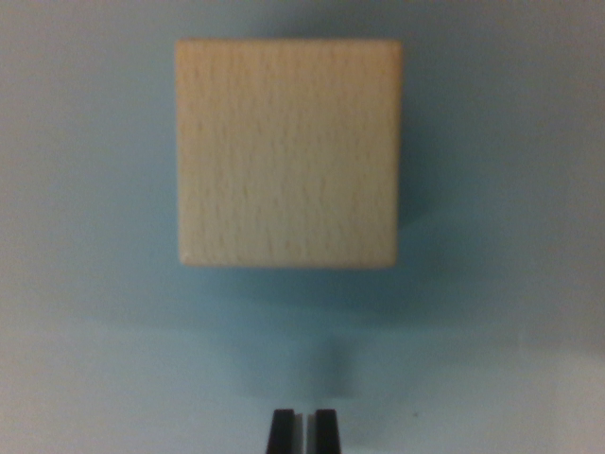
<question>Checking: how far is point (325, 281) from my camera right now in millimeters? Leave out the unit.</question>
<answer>161</answer>
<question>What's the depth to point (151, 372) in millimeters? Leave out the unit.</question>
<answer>164</answer>
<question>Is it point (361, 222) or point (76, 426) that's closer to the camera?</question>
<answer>point (361, 222)</answer>
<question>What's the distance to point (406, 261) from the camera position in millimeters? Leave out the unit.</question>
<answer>160</answer>
